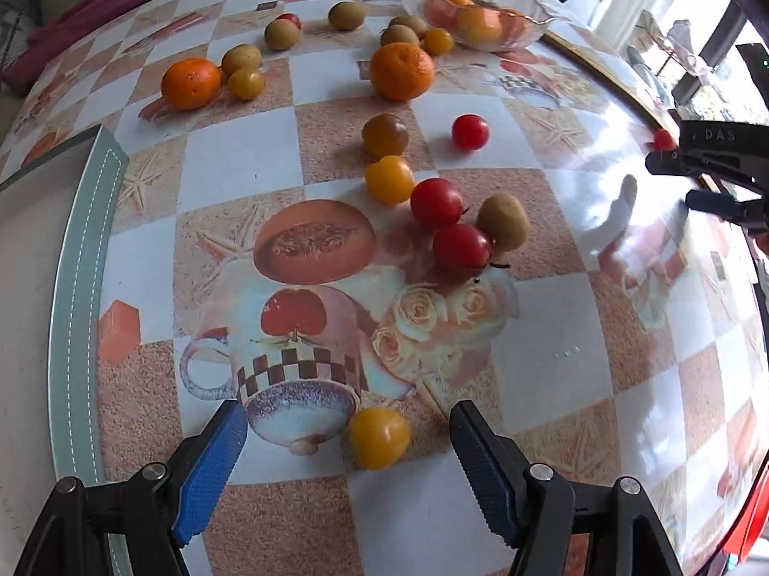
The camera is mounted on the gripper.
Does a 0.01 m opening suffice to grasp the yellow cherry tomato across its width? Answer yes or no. no
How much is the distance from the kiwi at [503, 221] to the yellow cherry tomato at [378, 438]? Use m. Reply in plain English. The estimated distance from the yellow cherry tomato to the kiwi is 0.095 m.
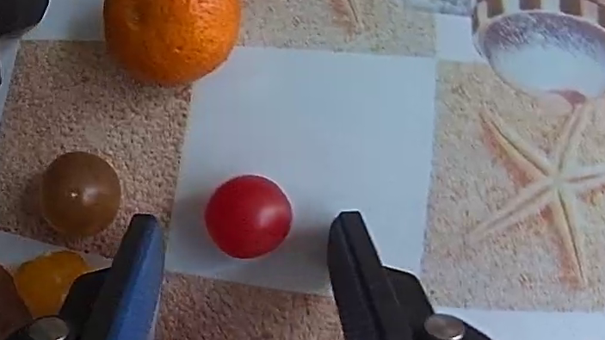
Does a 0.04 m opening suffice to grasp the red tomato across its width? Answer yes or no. yes
